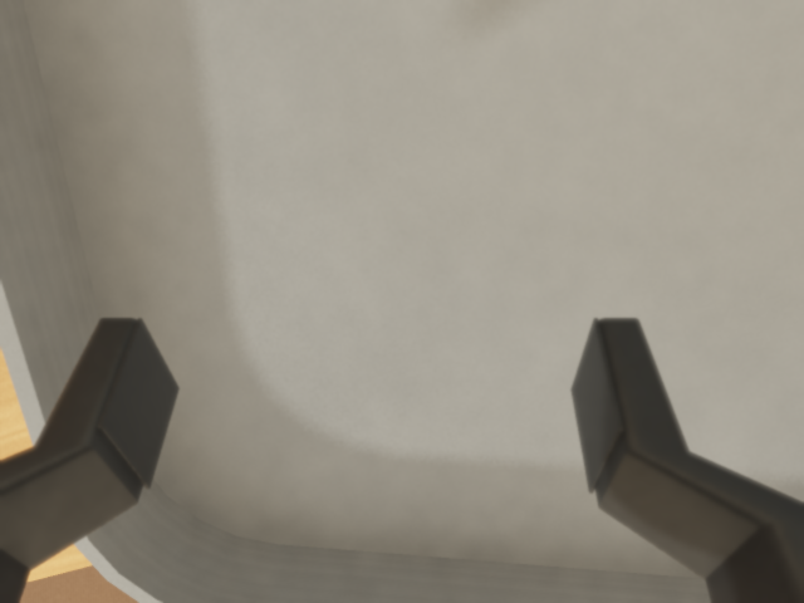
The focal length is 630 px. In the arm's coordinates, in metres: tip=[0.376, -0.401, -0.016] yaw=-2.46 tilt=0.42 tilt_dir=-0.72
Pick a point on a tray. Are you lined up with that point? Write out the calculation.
Tray: at (405, 274)
Going straight down, the gripper lands at: (396, 265)
Error right in the picture ≈ 0.002 m
Error up in the picture ≈ -0.003 m
Picture right, in the arm's axes = (cos(yaw), sin(yaw)) = (cos(-2.46), sin(-2.46)) = (-0.777, -0.630)
Picture up, in the arm's axes = (-sin(yaw), cos(yaw)) = (0.630, -0.777)
Move = error right * picture right + error up * picture up = 0.002 * (-0.777, -0.630) + (-0.003) * (0.630, -0.777) = (-0.003, 0.001) m
Goal = tip + move = (0.376, -0.401) + (-0.003, 0.001) = (0.373, -0.400) m
Distance to move = sqrt((-0.003)^2 + 0.001^2) = 0.003 m
Lined up (within 0.02 m)? 0.003 < 0.02, so yes
